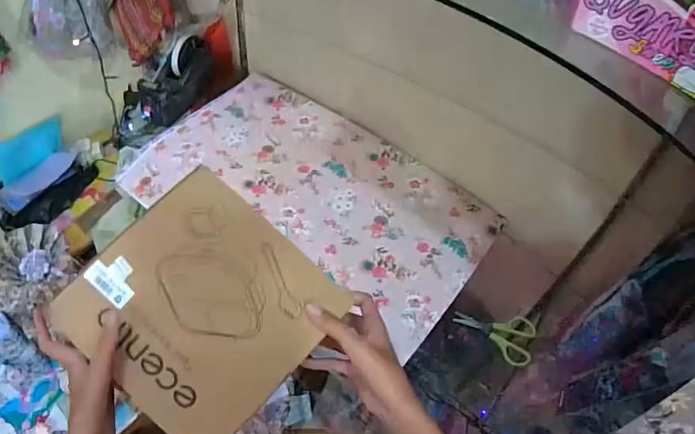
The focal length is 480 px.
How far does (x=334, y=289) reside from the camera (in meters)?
0.466

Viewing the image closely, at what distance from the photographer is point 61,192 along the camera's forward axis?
1162 mm

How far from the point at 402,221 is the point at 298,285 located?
27.1cm

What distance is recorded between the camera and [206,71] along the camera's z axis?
0.796 metres

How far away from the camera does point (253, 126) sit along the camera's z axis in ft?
2.531

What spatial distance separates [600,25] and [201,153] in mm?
600

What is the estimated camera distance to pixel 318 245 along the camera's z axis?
636 mm

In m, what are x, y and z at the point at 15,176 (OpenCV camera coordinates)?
(-0.926, -0.151, 1.134)

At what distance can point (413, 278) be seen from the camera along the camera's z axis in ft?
2.050

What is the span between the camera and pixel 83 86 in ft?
3.956

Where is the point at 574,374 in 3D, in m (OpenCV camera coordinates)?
(0.287, 0.176, 0.521)

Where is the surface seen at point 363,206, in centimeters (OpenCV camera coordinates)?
(2.3, -1.5, 68.9)

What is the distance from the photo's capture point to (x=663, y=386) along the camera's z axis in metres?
0.323

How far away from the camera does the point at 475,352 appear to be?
0.767 metres
